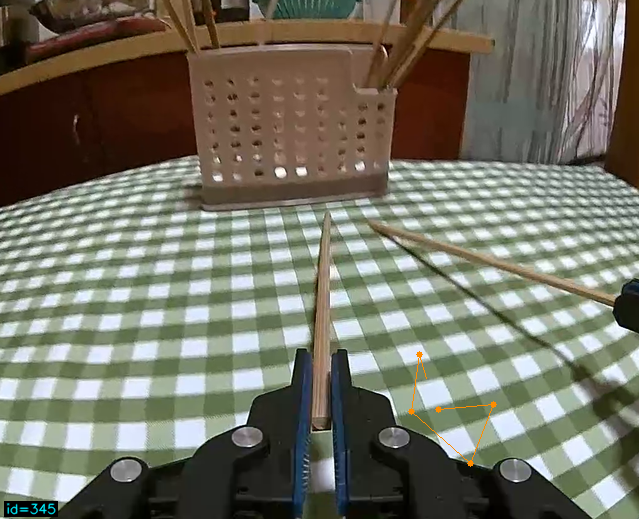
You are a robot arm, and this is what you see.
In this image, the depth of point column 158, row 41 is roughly five hundred forty-six millimetres.
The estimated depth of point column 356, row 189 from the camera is three hundred sixty-five millimetres.
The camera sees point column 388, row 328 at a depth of two hundred sixteen millimetres.
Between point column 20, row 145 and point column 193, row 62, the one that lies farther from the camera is point column 20, row 145.
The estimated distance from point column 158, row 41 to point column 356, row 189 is four hundred seventy-two millimetres.
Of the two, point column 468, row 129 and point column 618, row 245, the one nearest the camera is point column 618, row 245.
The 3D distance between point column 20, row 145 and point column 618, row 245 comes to nine hundred seventy-eight millimetres.
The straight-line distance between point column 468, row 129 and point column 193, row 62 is one thousand five hundred fifty-four millimetres.
